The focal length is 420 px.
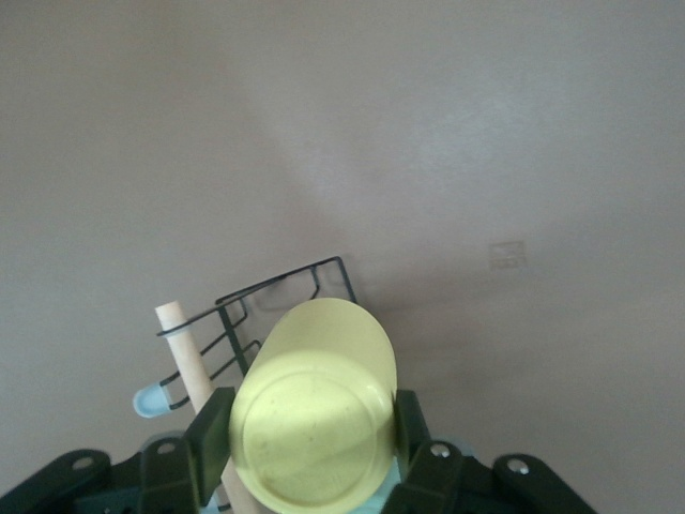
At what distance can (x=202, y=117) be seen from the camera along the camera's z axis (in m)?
0.389

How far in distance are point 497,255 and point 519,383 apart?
0.116 m

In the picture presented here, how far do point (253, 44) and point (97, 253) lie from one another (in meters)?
0.261

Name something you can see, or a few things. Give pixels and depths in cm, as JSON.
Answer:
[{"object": "yellow cup", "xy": [313, 412], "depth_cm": 13.1}, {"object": "rack", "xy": [272, 306], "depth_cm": 39.7}]

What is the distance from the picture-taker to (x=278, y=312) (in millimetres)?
396

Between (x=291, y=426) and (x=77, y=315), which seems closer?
(x=291, y=426)

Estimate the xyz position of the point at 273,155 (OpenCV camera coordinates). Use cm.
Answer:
(-6.6, -9.5, 38.1)

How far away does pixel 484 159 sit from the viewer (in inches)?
13.70

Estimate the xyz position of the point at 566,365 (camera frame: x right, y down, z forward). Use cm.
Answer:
(19.1, 9.2, 35.4)

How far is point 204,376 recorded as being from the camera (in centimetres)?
22.8

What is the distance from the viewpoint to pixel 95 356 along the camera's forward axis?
44.0 cm

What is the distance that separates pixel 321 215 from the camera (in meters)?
0.379

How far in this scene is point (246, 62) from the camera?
376 millimetres

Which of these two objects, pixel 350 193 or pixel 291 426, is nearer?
pixel 291 426

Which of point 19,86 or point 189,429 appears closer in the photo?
point 189,429

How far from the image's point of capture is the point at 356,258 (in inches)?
14.86

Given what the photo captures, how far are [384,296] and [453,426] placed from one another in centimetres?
13.6

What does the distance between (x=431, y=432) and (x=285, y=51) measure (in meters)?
0.371
